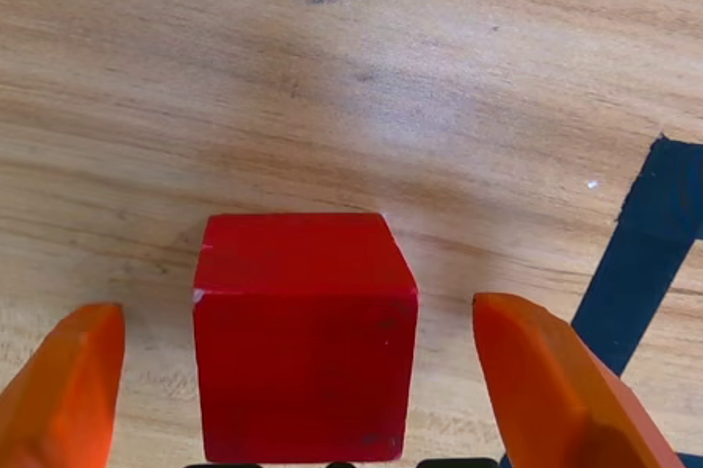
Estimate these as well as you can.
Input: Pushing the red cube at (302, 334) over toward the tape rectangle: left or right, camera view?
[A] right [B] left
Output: [A] right
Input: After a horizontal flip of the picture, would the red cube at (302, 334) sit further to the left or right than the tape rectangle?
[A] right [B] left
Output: [A] right
